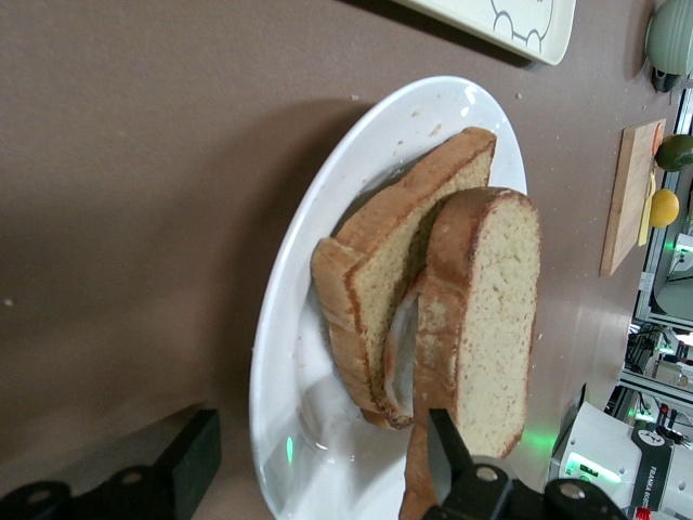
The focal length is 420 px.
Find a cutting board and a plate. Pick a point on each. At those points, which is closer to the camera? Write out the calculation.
Cutting board: pixel (631, 184), depth ≈ 68.3 cm
Plate: pixel (326, 465), depth ≈ 18.5 cm
Comparison: 18.5 < 68.3
Closer to the camera: plate
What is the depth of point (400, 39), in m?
0.193
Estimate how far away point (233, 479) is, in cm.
16.6
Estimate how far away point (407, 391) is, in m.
0.187
